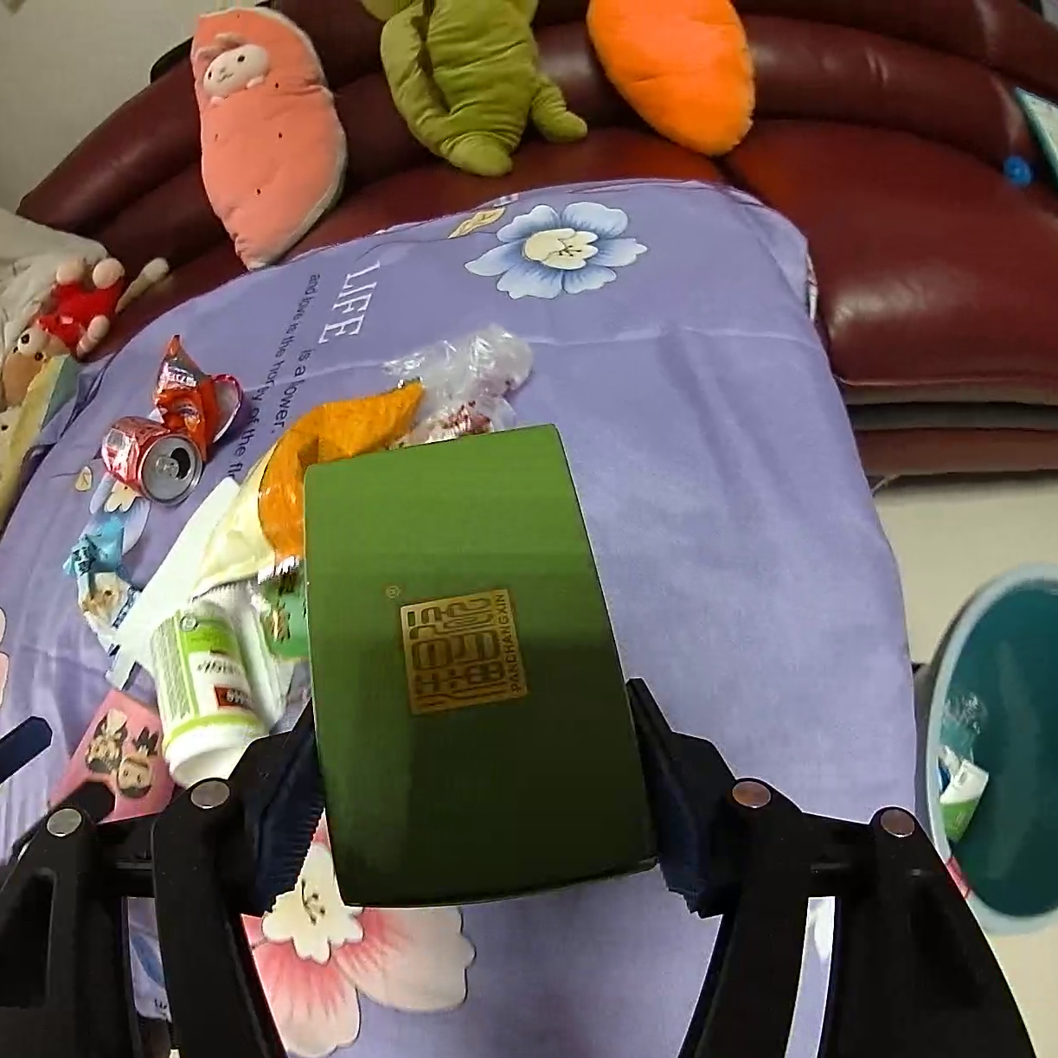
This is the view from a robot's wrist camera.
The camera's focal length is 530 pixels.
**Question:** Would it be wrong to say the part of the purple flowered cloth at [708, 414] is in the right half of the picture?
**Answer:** no

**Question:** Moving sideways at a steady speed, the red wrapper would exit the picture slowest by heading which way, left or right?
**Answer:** right

